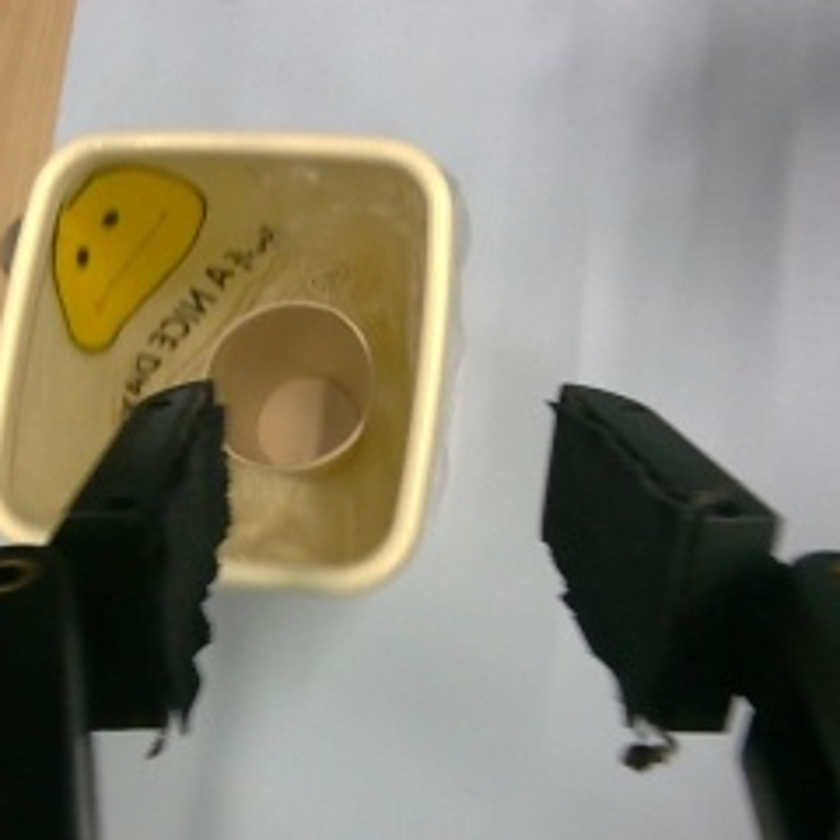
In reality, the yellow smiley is 6.8 centimetres wide.
